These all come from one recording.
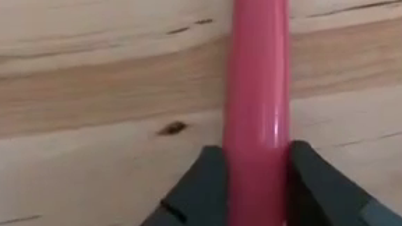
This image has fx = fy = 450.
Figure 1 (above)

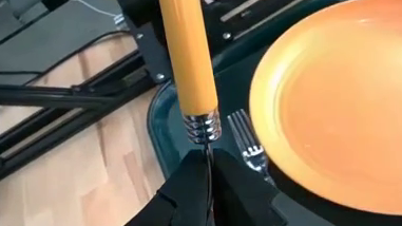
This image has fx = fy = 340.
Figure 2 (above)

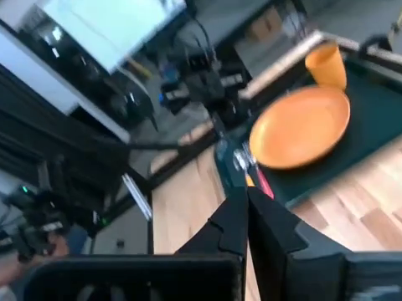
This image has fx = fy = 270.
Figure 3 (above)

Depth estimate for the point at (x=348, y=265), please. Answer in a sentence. The point at (x=348, y=265) appears at a camera distance of 35 mm.
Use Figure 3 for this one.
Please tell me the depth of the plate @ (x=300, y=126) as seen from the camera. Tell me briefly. The plate @ (x=300, y=126) appears at a camera distance of 643 mm.
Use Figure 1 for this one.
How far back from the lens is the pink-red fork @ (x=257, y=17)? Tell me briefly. The pink-red fork @ (x=257, y=17) sits 103 mm from the camera.
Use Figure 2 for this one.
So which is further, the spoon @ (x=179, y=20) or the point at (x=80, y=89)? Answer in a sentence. Measured from the camera, the farther of the spoon @ (x=179, y=20) and the point at (x=80, y=89) is the point at (x=80, y=89).
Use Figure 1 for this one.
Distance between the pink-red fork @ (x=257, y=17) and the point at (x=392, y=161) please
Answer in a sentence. A straight line from the pink-red fork @ (x=257, y=17) to the point at (x=392, y=161) would be 49 mm long.
